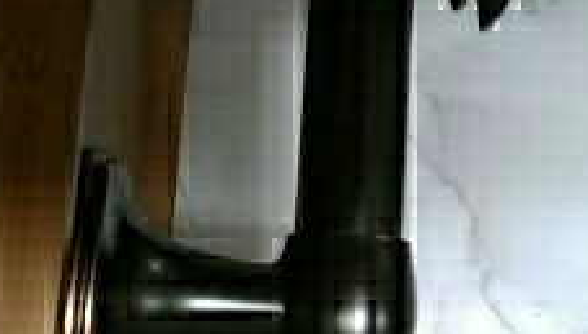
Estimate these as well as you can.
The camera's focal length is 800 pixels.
Give the depth of the dark metal bar handle seen at [350, 167] relative to the camera. Give it in cm. Round it. Use a full sentence.
Answer:
By my estimate, the dark metal bar handle seen at [350, 167] is 13 cm from the camera.
which one closer to camera, the spot at pixel [366, 195] or the spot at pixel [576, 231]? Use a full sentence.
Answer:
Of the spot at pixel [576, 231] and the spot at pixel [366, 195], the one nearer the lens is the spot at pixel [366, 195].
Camera-to-spot at pixel [560, 244] range? Give it in cm. Round it. Use a full sentence.
Answer:
Looking through the camera, the spot at pixel [560, 244] is about 23 cm away.
Which is nearer in depth, the spot at pixel [244, 332] or the spot at pixel [446, 120]? Use a full sentence.
Answer:
Out of the spot at pixel [244, 332] and the spot at pixel [446, 120], closest to the camera is the spot at pixel [244, 332].
